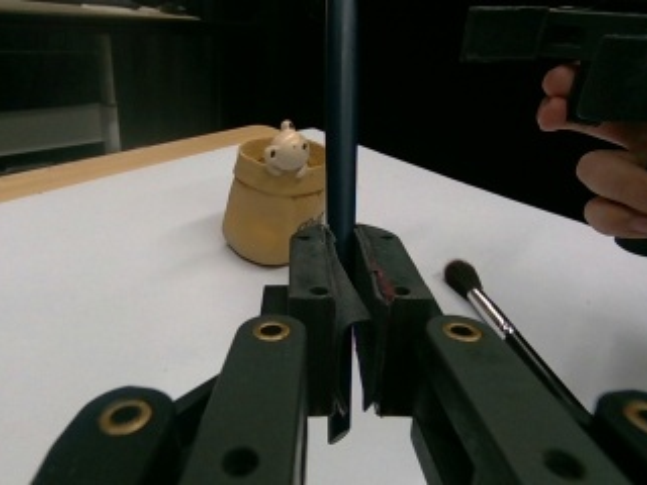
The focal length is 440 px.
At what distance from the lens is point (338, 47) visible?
0.09 meters

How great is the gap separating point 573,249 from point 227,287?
1.100ft

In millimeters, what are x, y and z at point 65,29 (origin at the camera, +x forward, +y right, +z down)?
(1004, -614, -508)

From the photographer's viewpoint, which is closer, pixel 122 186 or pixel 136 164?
pixel 122 186

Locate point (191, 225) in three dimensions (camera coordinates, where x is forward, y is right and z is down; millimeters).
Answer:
(369, -113, -15)

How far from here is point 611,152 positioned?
237mm

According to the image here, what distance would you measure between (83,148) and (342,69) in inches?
73.51

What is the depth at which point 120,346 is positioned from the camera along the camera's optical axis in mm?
243

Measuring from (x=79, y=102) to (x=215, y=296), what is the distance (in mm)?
1630

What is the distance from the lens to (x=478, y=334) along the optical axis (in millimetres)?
73

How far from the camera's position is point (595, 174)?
9.25 inches

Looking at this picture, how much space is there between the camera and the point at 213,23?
1.37 metres

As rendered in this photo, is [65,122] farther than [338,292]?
Yes

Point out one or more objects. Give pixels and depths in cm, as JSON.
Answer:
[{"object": "pot", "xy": [273, 203], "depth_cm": 30.5}, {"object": "handle", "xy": [338, 122], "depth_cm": 8.8}]

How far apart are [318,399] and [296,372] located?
19 mm

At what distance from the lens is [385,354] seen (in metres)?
0.08

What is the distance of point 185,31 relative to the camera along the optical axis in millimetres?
1316

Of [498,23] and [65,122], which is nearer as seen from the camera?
[498,23]
